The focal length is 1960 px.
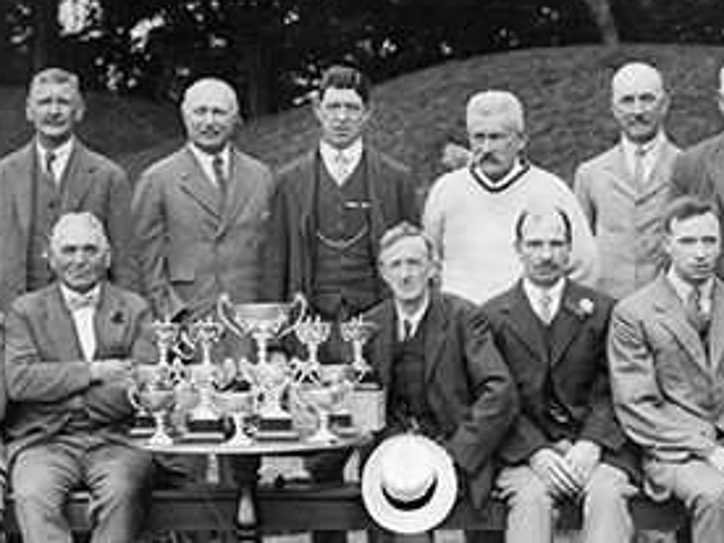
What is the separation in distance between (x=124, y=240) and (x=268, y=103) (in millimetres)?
17901

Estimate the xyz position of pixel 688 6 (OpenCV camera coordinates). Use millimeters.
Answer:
(3761, -3057, 22883)

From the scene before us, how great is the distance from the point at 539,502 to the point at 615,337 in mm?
663

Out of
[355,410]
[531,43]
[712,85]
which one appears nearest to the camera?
[355,410]

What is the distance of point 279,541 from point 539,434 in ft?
10.1

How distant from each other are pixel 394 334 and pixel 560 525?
89 cm

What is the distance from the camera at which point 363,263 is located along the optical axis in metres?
7.46

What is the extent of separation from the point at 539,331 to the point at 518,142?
803 mm

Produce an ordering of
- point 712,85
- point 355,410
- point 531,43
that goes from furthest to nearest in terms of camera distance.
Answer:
point 531,43, point 712,85, point 355,410

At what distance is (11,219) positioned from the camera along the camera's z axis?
24.9 ft

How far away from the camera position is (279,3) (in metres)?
24.1

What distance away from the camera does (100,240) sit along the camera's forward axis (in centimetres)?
702

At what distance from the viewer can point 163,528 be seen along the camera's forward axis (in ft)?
22.8

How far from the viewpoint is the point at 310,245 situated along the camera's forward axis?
7.45 metres

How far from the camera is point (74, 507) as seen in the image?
6829 mm

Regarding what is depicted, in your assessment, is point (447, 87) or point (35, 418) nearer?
point (35, 418)

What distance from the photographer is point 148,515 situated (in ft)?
22.7

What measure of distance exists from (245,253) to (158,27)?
19357 millimetres

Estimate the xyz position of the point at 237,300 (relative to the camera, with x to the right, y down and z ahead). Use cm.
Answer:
(-48, 11, 755)

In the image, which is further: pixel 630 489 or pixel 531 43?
pixel 531 43

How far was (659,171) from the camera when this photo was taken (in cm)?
750

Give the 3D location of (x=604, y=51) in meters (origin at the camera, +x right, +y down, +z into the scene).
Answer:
(2.43, -2.21, 19.82)

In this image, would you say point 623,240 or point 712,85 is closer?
point 623,240
